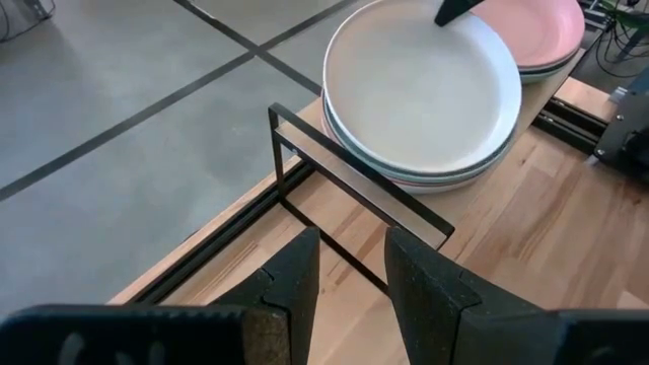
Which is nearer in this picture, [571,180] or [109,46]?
[571,180]

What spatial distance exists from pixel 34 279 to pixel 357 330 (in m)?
1.44

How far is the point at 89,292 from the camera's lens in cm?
120.2

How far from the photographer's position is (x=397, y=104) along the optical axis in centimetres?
33.0

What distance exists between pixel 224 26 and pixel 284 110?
7.465ft

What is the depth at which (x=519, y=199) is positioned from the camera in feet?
1.60

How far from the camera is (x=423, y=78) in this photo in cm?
34.2

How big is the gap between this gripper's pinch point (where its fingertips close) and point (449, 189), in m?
0.22

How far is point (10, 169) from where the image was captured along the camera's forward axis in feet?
5.00

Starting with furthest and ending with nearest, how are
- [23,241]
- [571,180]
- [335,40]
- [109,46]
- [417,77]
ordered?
1. [109,46]
2. [23,241]
3. [571,180]
4. [417,77]
5. [335,40]

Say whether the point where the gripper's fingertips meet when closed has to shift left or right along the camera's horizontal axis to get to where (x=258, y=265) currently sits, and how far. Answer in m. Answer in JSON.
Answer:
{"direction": "left", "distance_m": 0.097}

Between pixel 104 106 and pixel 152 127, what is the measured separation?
33.9 centimetres

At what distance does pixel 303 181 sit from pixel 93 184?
1.44 meters

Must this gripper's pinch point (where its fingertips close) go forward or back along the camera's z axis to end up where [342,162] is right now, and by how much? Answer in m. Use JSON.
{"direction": "forward", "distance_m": 0.209}

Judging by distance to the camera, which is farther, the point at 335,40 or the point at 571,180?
the point at 571,180

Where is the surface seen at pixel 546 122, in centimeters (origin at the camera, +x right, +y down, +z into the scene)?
(38.1, -11.0, 56.5)

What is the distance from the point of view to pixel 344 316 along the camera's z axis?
15.14 inches

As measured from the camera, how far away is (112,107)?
1.77 m

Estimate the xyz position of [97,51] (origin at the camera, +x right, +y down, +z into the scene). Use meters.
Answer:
(-1.445, -0.847, 2.049)

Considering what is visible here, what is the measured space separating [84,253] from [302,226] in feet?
4.19

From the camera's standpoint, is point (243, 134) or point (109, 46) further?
point (109, 46)

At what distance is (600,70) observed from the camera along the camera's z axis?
6.162ft

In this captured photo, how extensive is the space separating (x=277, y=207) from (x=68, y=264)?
1.27 meters

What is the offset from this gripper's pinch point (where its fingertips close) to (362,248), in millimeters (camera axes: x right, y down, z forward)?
(37, 65, 325)

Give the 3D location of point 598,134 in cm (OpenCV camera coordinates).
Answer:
(46.1, -8.6, 54.9)

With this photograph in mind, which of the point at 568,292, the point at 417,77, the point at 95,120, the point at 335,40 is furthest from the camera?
the point at 95,120

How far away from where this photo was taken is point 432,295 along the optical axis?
0.227ft
